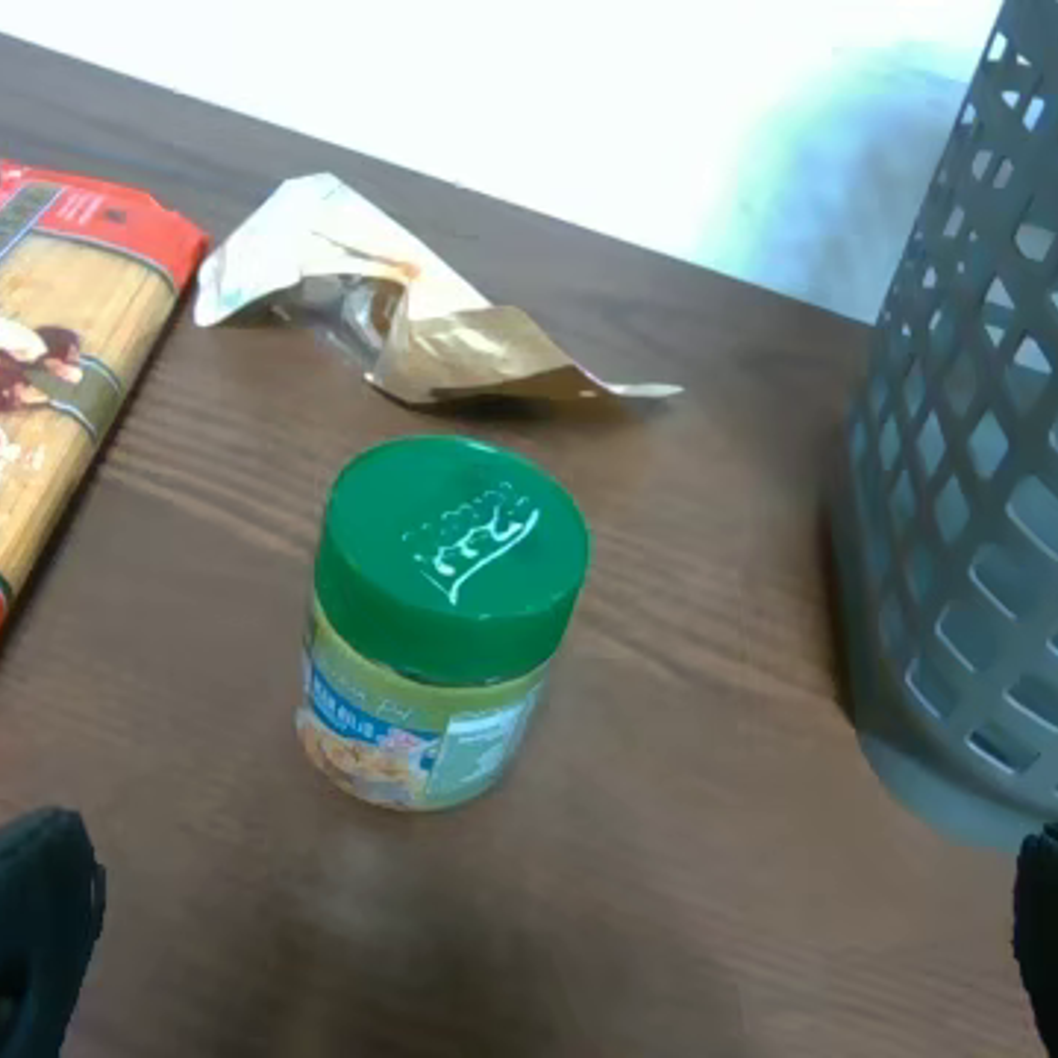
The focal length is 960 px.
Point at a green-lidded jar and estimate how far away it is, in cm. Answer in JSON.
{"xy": [454, 533], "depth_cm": 22.8}
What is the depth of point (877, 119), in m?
0.542
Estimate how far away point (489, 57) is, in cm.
56.0
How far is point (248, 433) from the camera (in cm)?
36.8
